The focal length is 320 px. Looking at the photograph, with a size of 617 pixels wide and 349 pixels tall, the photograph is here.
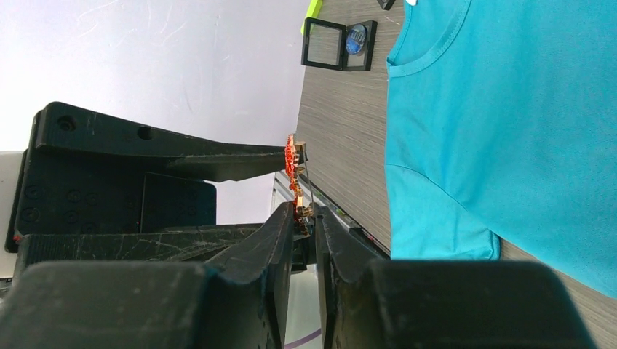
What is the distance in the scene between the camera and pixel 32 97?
1.743 ft

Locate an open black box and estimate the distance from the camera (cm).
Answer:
(340, 43), 50.2 cm

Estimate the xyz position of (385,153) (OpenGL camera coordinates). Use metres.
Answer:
(0.102, 0.031, -0.428)

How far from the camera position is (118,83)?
577 millimetres

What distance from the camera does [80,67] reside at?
21.45 inches

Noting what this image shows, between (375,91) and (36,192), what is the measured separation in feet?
1.33

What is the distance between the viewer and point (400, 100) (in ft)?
1.32

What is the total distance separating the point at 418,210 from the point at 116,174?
317 mm

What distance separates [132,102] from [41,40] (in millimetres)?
157

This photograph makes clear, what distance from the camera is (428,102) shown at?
365 mm

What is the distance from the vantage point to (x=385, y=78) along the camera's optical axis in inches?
17.10

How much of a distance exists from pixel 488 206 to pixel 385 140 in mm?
172

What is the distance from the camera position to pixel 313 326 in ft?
2.10

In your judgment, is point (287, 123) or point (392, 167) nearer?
point (392, 167)

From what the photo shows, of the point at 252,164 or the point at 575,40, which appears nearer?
the point at 252,164

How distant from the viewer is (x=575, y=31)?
237 mm

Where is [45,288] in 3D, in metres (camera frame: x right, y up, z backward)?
(-0.028, -0.012, -0.033)

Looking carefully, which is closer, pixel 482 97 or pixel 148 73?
pixel 482 97
